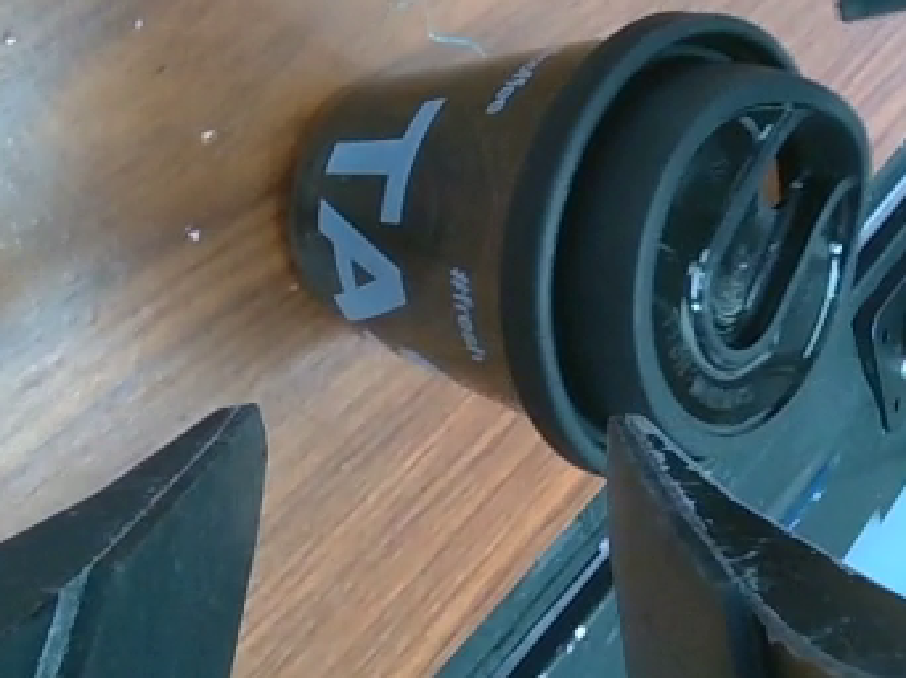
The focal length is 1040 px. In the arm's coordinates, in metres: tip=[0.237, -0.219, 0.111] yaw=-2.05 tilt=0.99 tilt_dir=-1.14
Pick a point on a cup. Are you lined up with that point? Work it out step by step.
Cup: pixel (597, 229)
Going straight down, the gripper lands at: (119, 332)
Gap right in the picture ≈ 0.034 m
Gap up in the picture ≈ 0.028 m
Picture right, in the arm's axes = (cos(yaw), sin(yaw)) = (cos(-2.05), sin(-2.05)) = (-0.461, -0.887)
Picture up, in the arm's axes = (-sin(yaw), cos(yaw)) = (0.887, -0.461)
Move = gap right · picture right + gap up · picture up = 0.034 · (-0.461, -0.887) + 0.028 · (0.887, -0.461) = (0.009, -0.043) m
Target = tip + move = (0.237, -0.219) + (0.009, -0.043) = (0.246, -0.262) m
Length of the move = √(0.009² + (-0.043)²) = 0.044 m
Lined up (within 0.02 m)? 0.044 ≥ 0.02, so no
